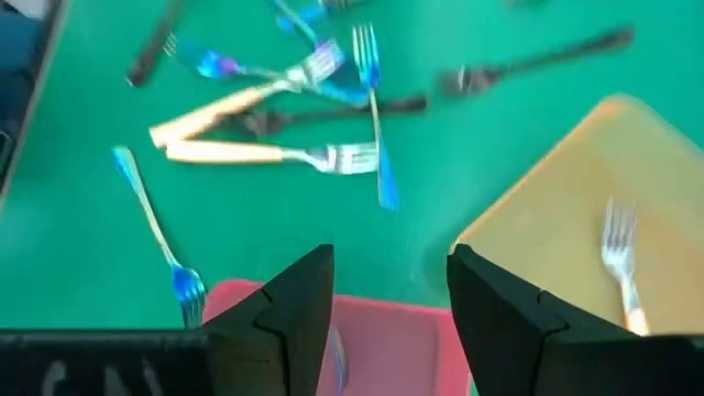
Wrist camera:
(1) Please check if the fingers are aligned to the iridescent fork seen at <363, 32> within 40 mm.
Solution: nope
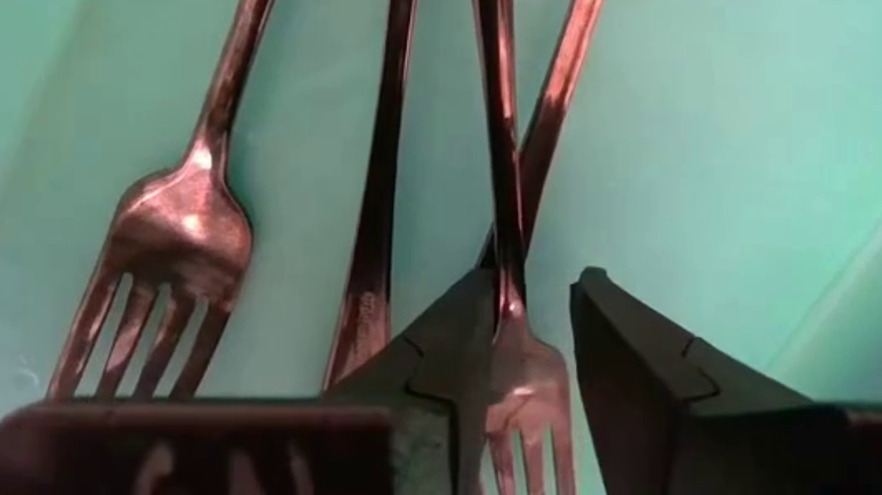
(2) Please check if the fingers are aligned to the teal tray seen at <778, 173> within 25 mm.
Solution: nope
